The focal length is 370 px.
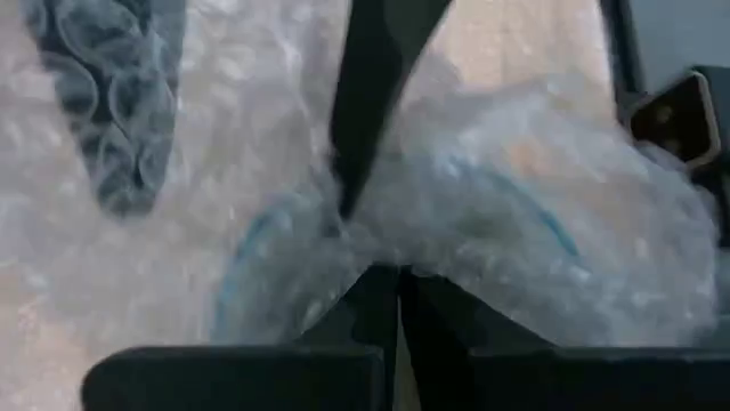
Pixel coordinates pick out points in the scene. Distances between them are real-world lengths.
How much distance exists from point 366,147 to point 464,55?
168 millimetres

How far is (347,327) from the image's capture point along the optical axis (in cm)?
6.4

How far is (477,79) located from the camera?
0.21m

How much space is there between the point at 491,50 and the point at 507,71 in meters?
0.01

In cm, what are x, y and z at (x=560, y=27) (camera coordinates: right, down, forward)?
(11.5, -10.9, 21.9)

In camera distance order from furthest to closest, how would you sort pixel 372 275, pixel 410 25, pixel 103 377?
pixel 372 275, pixel 410 25, pixel 103 377

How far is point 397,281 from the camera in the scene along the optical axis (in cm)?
8.8

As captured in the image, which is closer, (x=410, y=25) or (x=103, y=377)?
(x=103, y=377)

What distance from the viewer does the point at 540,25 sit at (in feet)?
0.72

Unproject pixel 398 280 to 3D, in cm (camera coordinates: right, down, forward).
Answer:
(0.7, 1.7, 8.8)

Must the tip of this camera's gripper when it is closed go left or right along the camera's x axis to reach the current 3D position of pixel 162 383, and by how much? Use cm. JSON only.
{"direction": "left", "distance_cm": 2.9}

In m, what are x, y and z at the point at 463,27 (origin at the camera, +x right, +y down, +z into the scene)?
(0.056, -0.106, 0.215)

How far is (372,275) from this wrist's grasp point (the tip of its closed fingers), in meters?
0.02

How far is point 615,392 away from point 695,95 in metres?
0.21

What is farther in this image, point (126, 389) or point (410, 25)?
point (410, 25)

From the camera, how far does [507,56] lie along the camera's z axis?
0.21m

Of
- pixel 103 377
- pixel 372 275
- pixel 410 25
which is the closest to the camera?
pixel 103 377

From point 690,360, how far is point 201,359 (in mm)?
46

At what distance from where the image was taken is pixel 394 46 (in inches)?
2.37

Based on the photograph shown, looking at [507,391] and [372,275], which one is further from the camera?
[372,275]

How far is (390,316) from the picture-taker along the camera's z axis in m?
0.07

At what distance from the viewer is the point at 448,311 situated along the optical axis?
71 millimetres

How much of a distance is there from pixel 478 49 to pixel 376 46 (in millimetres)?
175

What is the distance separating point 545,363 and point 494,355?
13 mm

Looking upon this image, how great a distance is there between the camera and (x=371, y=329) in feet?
0.21

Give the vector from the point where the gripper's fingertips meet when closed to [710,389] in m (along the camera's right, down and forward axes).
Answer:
(0.023, -0.001, -0.074)
